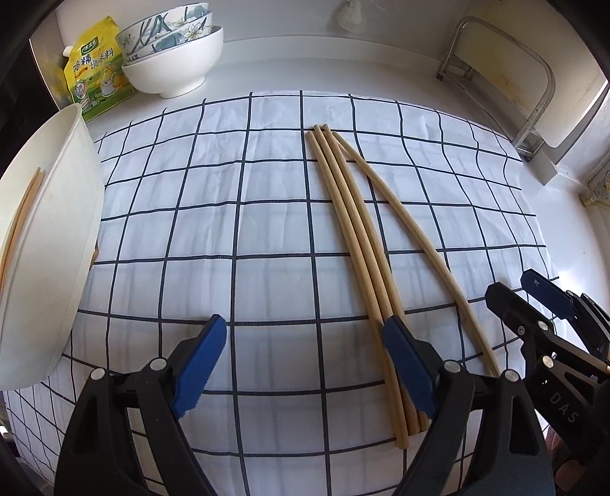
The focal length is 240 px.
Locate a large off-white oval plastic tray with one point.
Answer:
(57, 237)

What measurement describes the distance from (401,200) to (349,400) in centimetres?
13.8

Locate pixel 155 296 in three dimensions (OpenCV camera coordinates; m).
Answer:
(-0.092, 0.025, 0.122)

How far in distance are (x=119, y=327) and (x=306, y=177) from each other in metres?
0.167

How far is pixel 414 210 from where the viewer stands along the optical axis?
0.156 meters

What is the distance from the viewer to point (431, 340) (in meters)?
0.121

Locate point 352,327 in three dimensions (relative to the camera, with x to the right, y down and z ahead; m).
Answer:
(0.027, 0.039, 0.123)

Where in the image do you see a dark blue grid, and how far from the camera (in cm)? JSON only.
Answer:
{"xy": [266, 228], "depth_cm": 14.3}

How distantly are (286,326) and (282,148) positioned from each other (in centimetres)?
13.3

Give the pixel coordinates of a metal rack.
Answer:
(507, 88)

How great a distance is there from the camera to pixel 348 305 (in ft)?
0.420

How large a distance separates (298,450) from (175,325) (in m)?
0.099

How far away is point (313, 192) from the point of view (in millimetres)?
156

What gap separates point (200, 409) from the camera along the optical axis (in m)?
0.099

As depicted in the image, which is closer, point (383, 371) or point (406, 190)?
point (383, 371)

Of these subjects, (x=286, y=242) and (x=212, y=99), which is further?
(x=212, y=99)

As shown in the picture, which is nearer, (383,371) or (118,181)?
(383,371)

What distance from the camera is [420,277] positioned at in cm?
13.7

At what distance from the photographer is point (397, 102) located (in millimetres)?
182

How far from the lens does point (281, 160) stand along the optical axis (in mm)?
167

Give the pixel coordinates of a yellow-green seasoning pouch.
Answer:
(95,79)
